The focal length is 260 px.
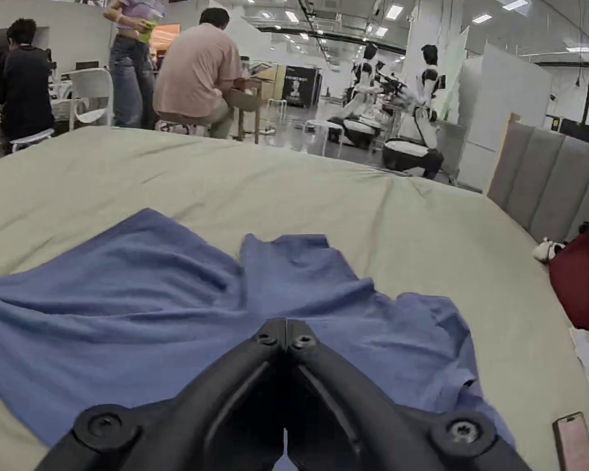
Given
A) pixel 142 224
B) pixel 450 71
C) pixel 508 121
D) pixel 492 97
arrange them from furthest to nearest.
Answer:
pixel 450 71 → pixel 492 97 → pixel 508 121 → pixel 142 224

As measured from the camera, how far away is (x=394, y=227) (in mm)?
538

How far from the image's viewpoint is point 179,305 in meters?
0.277

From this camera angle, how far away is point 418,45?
4071 millimetres

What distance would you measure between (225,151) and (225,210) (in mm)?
428

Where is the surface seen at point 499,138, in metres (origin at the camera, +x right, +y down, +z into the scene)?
(2.364, -1.036, 2.209)

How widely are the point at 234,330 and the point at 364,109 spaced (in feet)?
13.046

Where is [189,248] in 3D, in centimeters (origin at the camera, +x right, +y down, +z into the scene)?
(-15.1, 2.2, 35.5)

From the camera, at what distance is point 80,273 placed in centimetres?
26.7

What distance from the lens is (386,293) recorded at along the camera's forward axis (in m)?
0.357

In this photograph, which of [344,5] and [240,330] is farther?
[344,5]

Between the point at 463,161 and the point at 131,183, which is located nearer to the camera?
the point at 131,183

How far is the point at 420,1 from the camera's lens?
349.3 cm

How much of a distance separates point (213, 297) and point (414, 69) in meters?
6.028

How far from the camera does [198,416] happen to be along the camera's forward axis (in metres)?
0.055

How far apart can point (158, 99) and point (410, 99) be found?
246.1 cm

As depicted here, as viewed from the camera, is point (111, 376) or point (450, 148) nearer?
point (111, 376)

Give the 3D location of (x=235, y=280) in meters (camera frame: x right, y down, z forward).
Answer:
(-0.077, 0.059, 0.330)

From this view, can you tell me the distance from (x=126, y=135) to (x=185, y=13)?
6.725 m

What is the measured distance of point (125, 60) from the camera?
4.003 feet

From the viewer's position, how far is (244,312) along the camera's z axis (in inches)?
11.40

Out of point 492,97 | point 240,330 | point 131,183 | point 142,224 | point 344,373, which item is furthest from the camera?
point 492,97

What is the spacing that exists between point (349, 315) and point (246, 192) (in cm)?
37.1
